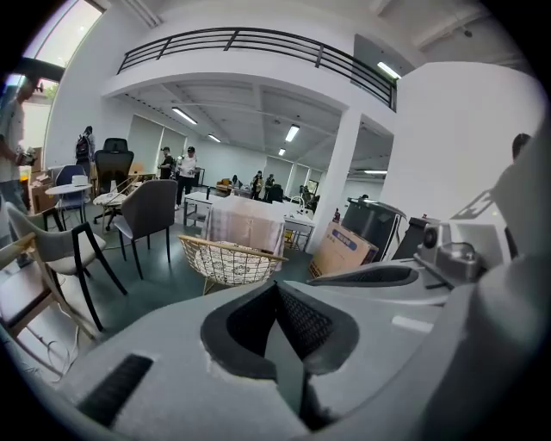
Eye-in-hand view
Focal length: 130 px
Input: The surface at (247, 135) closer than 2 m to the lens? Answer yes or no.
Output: No
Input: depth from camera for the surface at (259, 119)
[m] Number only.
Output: 2.99
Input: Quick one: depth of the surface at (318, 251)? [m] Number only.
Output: 1.54
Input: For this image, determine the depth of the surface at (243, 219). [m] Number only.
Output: 0.99
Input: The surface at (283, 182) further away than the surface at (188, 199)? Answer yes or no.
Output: Yes
